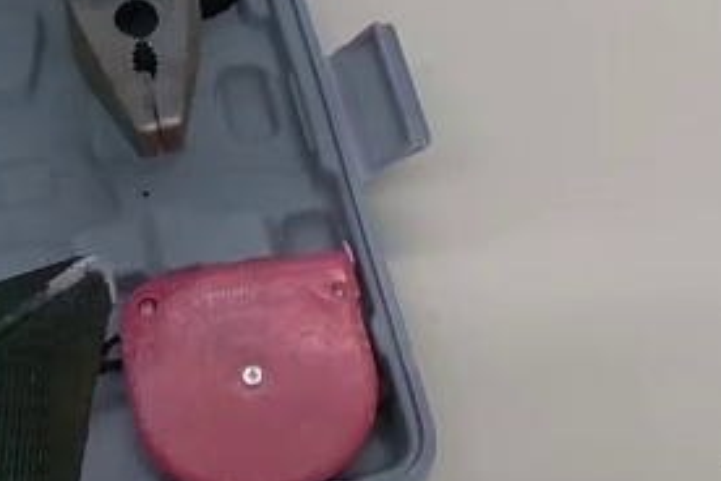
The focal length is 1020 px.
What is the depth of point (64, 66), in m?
0.28
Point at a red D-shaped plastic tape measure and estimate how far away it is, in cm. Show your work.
Pixel: (246, 356)
Endpoints: (134, 406), (371, 355)
Size in the image = sqrt((371 - 134)^2 + (406 - 355)^2) = 242 px
Actual size: about 5.4 cm
Depth = focal length * actual size / size in the image = 1020 * 5.4 / 242 = 22.8 cm
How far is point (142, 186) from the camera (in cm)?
26.1
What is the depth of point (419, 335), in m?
0.27
